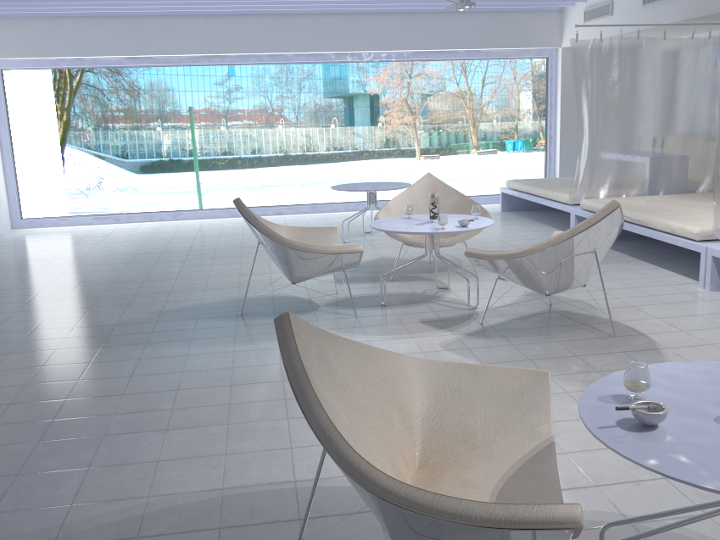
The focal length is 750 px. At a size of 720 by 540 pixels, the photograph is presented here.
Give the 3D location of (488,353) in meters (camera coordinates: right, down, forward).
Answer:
(0.67, 0.44, 3.94)

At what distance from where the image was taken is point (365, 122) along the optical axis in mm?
11308

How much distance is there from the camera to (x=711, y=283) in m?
5.04

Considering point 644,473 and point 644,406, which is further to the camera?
point 644,473

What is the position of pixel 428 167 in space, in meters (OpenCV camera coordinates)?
(1.06, -1.58, 11.57)

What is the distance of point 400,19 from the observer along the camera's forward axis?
30.7 feet

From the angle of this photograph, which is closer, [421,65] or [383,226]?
[383,226]

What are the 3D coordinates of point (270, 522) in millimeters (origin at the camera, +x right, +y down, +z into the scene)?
(-281, 799, 2374)

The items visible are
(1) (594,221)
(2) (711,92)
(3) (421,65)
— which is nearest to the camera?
(1) (594,221)

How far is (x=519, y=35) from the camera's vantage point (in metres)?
9.59

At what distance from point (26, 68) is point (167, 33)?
171 cm

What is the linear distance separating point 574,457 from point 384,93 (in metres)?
9.17

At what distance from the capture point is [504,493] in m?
1.92

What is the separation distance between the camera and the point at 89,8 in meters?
8.50

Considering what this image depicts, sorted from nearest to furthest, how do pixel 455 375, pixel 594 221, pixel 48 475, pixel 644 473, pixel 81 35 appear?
pixel 455 375
pixel 644 473
pixel 48 475
pixel 594 221
pixel 81 35

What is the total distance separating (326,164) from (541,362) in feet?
26.2

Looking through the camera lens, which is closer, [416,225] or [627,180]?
[416,225]

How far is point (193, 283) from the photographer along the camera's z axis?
5.89 meters

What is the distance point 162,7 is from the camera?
28.2 ft

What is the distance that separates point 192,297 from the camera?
5442 millimetres

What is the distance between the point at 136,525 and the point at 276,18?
7782 mm

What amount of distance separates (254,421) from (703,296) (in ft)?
10.7

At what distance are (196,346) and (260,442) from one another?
1.43 m
